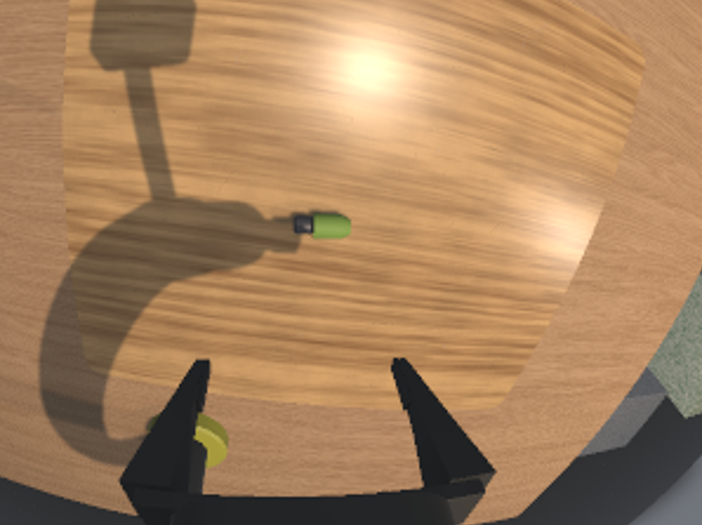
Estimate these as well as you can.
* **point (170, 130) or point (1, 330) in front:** Point (170, 130)
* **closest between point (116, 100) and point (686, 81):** Point (116, 100)
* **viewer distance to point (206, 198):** 273 mm
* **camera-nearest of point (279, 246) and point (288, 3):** Point (288, 3)
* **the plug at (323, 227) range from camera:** 279 mm
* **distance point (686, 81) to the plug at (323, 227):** 386 mm
